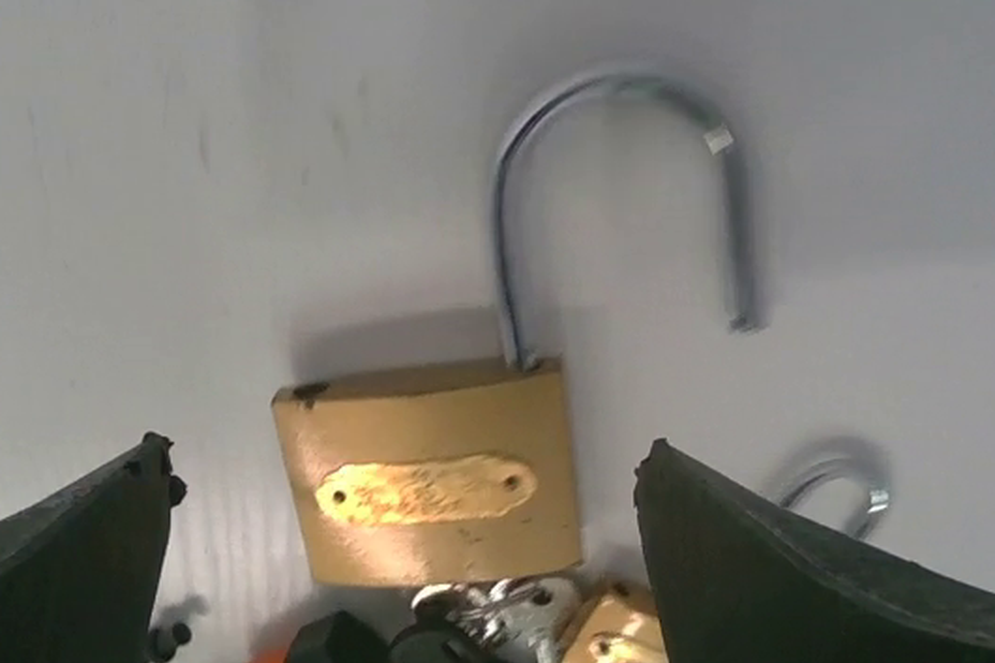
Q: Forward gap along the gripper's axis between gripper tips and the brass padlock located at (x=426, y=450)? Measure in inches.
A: Looks like 0.6in.
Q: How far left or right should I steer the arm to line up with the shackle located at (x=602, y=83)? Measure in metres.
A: Probably 0.039m right.
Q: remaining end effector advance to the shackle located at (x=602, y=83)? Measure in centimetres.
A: Around 6.3cm to go.
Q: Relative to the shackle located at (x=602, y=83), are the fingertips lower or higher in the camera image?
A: The fingertips are lower in the camera image.
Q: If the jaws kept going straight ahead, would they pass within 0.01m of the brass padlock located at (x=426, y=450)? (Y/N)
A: N
